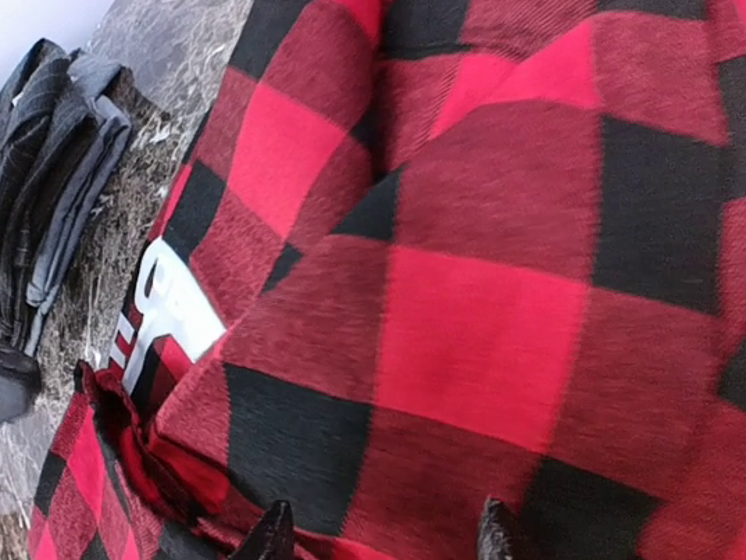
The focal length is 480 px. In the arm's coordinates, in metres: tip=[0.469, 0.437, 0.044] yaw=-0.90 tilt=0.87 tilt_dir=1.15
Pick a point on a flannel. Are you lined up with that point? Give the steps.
Flannel: pixel (500, 216)
Where the gripper would land if lowered vertically: (402, 515)
Error right in the image ≈ 0.029 m
Error up in the image ≈ 0.061 m
Image right, in the arm's axes = (cos(yaw), sin(yaw)) = (cos(-0.90), sin(-0.90)) = (0.622, -0.783)
Image up, in the arm's axes = (-sin(yaw), cos(yaw)) = (0.783, 0.622)
Move = error right × image right + error up × image up = 0.029 × (0.622, -0.783) + 0.061 × (0.783, 0.622) = (0.066, 0.015) m
Goal = tip + move = (0.469, 0.437) + (0.066, 0.015) = (0.535, 0.452) m
Distance to move = √(0.066² + 0.015²) = 0.068 m
Lined up (within 0.02 m)? 0.068 ≥ 0.02, so no
